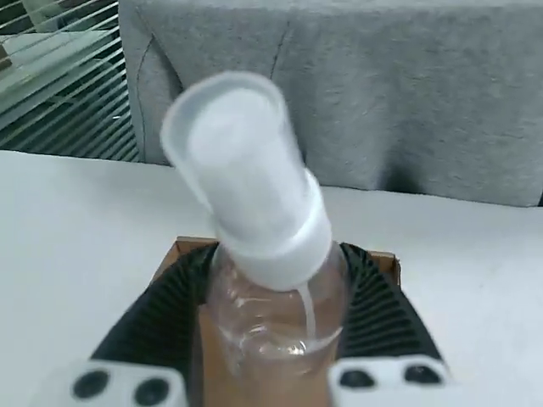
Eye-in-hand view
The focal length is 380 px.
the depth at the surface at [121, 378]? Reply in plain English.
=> Looks like 0.073 m.
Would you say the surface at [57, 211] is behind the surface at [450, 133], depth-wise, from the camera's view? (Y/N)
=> Y
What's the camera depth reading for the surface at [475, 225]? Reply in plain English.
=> Estimated at 0.313 m.
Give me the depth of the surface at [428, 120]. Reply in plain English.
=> Its depth is about 0.289 m.
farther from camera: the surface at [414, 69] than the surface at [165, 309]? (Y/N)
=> Y
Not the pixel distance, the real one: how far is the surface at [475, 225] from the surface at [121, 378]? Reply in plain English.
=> I get 0.311 m.
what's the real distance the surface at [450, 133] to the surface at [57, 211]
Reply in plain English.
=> approx 0.381 m
